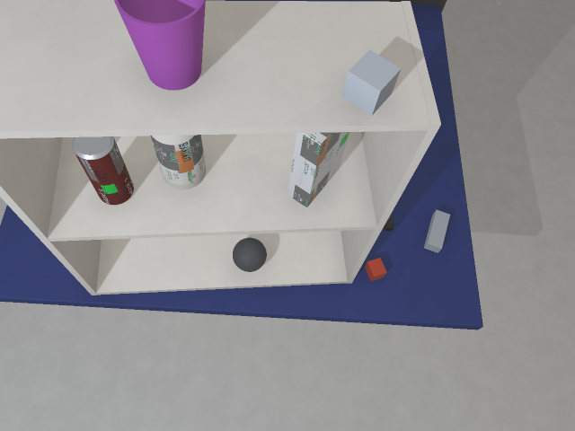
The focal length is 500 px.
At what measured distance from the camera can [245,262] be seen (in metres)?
0.95

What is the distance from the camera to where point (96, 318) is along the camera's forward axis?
159.0 cm

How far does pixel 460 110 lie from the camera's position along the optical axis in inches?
81.26

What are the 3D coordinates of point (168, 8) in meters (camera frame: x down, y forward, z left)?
(-0.213, 0.518, 0.123)

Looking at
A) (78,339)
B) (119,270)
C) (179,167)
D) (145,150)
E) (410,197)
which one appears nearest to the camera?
(179,167)

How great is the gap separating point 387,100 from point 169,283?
1.979ft

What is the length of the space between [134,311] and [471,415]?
3.596ft

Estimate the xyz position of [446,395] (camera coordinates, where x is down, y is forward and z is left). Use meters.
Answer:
(0.558, 1.558, -0.494)

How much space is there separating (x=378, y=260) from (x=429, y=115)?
0.51 meters

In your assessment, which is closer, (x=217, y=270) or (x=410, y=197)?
(x=217, y=270)

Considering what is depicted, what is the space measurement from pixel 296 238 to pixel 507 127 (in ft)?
4.55

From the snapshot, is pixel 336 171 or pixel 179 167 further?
pixel 336 171

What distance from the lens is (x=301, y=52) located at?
57.6 centimetres

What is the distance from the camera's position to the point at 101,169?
666 millimetres

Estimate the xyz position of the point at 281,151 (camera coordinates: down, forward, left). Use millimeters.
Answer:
(-105, 823, 10)

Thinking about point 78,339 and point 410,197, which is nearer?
point 410,197

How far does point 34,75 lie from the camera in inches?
21.07

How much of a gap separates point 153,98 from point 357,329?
49.55 inches

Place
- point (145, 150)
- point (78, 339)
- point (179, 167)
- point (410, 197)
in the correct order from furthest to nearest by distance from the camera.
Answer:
point (78, 339)
point (410, 197)
point (145, 150)
point (179, 167)

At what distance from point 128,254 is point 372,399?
925 mm

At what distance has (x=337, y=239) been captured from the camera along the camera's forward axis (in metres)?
1.04

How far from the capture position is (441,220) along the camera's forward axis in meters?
1.06

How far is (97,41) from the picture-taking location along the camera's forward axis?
1.845 feet
